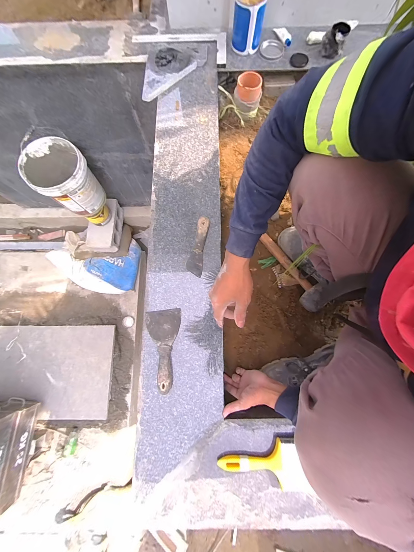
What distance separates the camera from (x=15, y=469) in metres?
1.182

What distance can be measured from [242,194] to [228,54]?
0.806 m

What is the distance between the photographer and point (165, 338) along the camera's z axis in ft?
1.677

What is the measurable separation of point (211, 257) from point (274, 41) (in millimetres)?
884

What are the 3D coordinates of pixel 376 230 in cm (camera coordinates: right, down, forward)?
(23.5, -6.3, 27.4)

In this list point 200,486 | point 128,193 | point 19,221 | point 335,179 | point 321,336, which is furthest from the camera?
point 19,221

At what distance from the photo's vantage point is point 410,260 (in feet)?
0.642

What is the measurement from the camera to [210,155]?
2.109 ft

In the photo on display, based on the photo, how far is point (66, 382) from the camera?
4.487ft

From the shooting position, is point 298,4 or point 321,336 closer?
point 321,336

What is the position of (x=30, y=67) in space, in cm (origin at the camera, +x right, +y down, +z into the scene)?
(-68.6, -80.9, 76.6)

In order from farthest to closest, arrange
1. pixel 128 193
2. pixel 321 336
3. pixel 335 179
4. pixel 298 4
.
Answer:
pixel 128 193
pixel 298 4
pixel 321 336
pixel 335 179

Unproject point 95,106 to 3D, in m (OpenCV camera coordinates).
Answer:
(-0.511, -0.775, 0.901)

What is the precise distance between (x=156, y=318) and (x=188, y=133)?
612 mm

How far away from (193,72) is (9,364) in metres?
2.085

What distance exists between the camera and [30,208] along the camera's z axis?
1.765 m

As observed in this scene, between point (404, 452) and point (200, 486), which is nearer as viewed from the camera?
point (404, 452)

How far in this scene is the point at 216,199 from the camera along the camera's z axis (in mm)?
607

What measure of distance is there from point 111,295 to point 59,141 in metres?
1.027

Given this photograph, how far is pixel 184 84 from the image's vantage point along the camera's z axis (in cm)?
71.2

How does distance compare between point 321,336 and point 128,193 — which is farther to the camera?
point 128,193

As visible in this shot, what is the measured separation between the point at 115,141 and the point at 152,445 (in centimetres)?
134.9

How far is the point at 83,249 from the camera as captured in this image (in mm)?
1681
